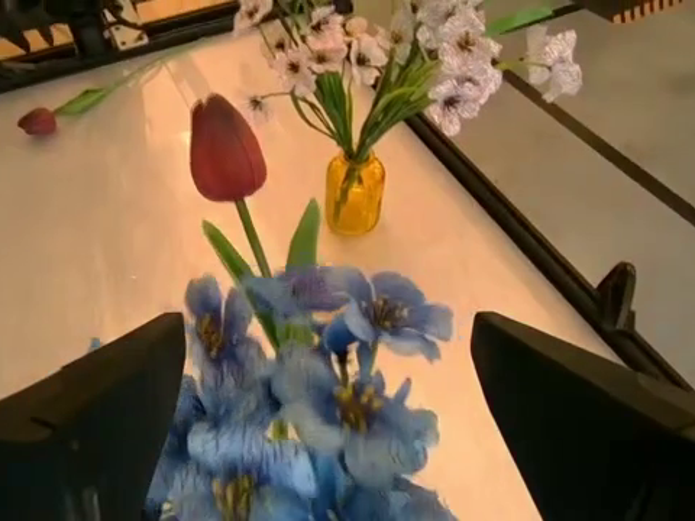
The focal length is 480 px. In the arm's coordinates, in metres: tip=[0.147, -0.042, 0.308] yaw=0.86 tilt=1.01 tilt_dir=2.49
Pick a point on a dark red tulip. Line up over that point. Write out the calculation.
Dark red tulip: at (225, 154)
Where the gripper would land: below the image
Offset right in the image ≈ -0.039 m
Offset up in the image ≈ 0.111 m
Image right, in the arm's axes = (cos(yaw), sin(yaw)) = (cos(0.86), sin(0.86)) = (0.652, 0.758)
Image up, in the arm's axes = (-sin(yaw), cos(yaw)) = (-0.758, 0.652)
Move = offset right × image right + offset up × image up = -0.039 × (0.652, 0.758) + 0.111 × (-0.758, 0.652) = (-0.110, 0.043) m
Goal = tip + move = (0.147, -0.042) + (-0.110, 0.043) = (0.037, 0.001) m
Distance to move = √((-0.110)² + 0.043²) = 0.118 m
Lined up to begin with (within 0.02 m)? 0.118 ≥ 0.02, so no
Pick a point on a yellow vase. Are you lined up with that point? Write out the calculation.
Yellow vase: at (354, 214)
Where the gripper would land: below the image
Offset right in the image ≈ 0.039 m
Offset up in the image ≈ 0.301 m
Image right, in the arm's axes = (cos(yaw), sin(yaw)) = (cos(0.86), sin(0.86)) = (0.652, 0.758)
Image up, in the arm's axes = (-sin(yaw), cos(yaw)) = (-0.758, 0.652)
Move = offset right × image right + offset up × image up = 0.039 × (0.652, 0.758) + 0.301 × (-0.758, 0.652) = (-0.203, 0.226) m
Goal = tip + move = (0.147, -0.042) + (-0.203, 0.226) = (-0.056, 0.184) m
Distance to move = √((-0.203)² + 0.226²) = 0.304 m
Lined up (within 0.02 m)? 0.304 ≥ 0.02, so no
